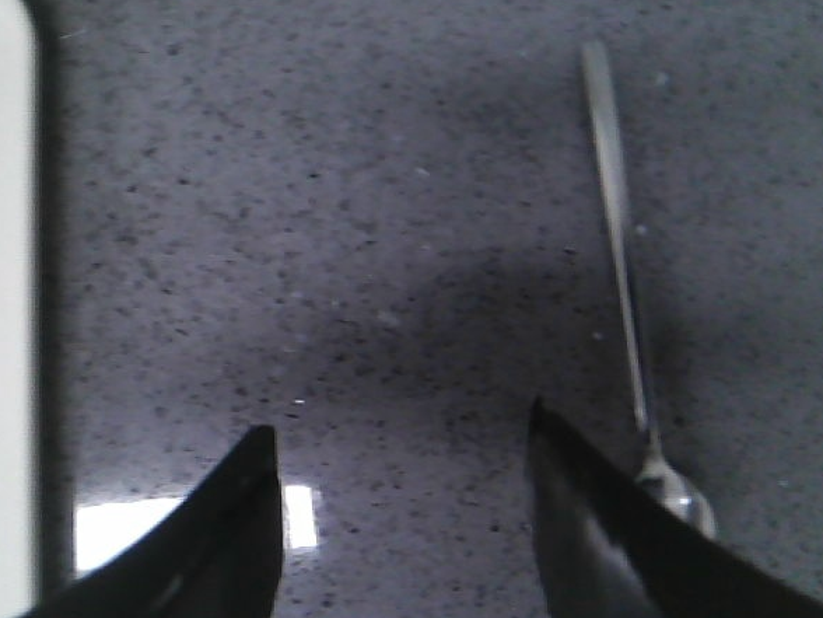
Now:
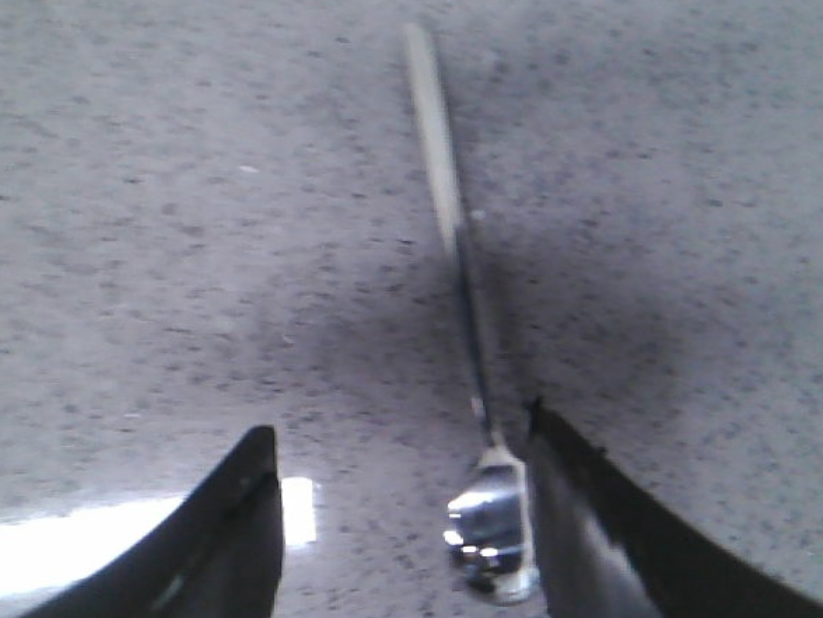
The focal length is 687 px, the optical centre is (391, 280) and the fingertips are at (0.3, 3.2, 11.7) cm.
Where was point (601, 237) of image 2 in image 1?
[759, 260]
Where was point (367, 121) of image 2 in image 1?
[539, 132]
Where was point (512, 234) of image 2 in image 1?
[674, 251]
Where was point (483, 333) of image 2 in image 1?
[644, 345]
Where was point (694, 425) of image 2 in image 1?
out of view
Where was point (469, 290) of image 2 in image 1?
[635, 302]
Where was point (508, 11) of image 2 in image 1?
[682, 36]
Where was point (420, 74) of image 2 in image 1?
[597, 90]
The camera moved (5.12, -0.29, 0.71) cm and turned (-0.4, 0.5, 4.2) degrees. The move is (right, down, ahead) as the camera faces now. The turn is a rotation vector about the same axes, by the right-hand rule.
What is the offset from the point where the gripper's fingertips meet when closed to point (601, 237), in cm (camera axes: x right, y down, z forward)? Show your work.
Same point in image 1: (759, 260)
Lens distortion: small
Without the rotation = (759, 260) rotated by (0.4, -0.5, -4.2) degrees = (749, 229)
Shift in x = 749 − 601 = 148 px
Pixels from centre = 749 − 391 = 358 px
Depth = (focal length × move right − pixels from centre × move ahead) / shift = (687 × 5.12 − 358 × 0.71) / 148 = (3517.44 − 254.18) / 148 = 3263.26 / 148 = 22.0 cm
Right of the camera = (x − centre x) × depth / focal length = (601 − 391) × 22.0 / 687 = 6.7 cm
Down from the camera = (y − centre y) × depth / focal length = (237 − 280) × 22.0 / 687 = -1.4 cm
From the fingertips = (right, down, depth) − fingertips = (6.7, -1.4, 22.0) − (0.3, 3.2, 11.7) = (6.4, -4.6, 10.3) cm
Between the fingers? no
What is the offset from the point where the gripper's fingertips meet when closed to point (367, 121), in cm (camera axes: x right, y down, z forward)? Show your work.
Same point in image 1: (539, 132)
Lens distortion: small
Without the rotation = (539, 132) rotated by (0.4, -0.5, -4.2) degrees = (522, 117)
Shift in x = 522 − 367 = 155 px
Pixels from centre = 522 − 391 = 131 px
Depth = (focal length × move right − pixels from centre × move ahead) / shift = (687 × 5.12 − 131 × 0.71) / 155 = (3517.44 − 93.01) / 155 = 3424.43 / 155 = 22.1 cm
Right of the camera = (x − centre x) × depth / focal length = (367 − 391) × 22.1 / 687 = -0.8 cm
Down from the camera = (y − centre y) × depth / focal length = (121 − 280) × 22.1 / 687 = -5.1 cm
From the fingertips = (right, down, depth) − fingertips = (-0.8, -5.1, 22.1) − (0.3, 3.2, 11.7) = (-1.1, -8.3, 10.4) cm
Between the fingers? no
